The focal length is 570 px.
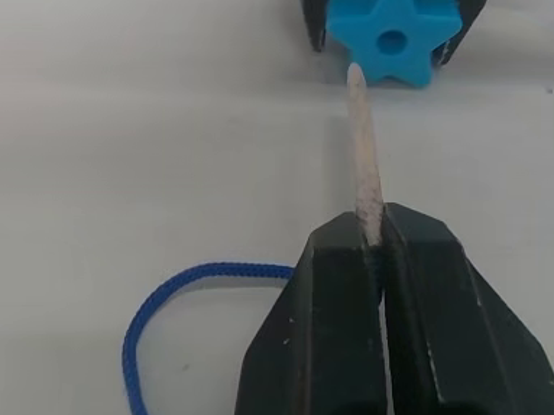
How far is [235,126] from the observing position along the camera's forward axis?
0.131 meters

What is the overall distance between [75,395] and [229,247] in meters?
0.035

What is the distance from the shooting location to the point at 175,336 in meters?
0.098

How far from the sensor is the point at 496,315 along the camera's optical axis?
0.221ft

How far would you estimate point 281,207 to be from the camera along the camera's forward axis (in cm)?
11.4

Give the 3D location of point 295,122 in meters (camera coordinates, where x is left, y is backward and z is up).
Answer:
(-0.004, -0.132, 0.020)

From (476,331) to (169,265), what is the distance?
2.35 inches

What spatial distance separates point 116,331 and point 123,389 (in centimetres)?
1.0

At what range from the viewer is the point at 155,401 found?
0.092 metres

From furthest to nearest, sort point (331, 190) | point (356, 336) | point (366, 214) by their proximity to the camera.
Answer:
point (331, 190) > point (366, 214) > point (356, 336)

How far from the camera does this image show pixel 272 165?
0.122 meters

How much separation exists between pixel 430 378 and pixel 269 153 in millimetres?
74

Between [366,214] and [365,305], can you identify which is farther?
[366,214]

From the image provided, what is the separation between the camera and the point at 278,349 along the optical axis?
2.67 inches

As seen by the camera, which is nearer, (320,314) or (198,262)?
(320,314)

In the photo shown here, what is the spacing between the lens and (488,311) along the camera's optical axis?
0.067m

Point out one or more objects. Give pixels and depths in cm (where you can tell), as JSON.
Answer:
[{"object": "lace", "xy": [130, 360]}, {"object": "light blue block", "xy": [392, 25], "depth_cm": 12.5}]

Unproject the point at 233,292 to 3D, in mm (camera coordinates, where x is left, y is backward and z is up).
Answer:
(8, -103, -15)
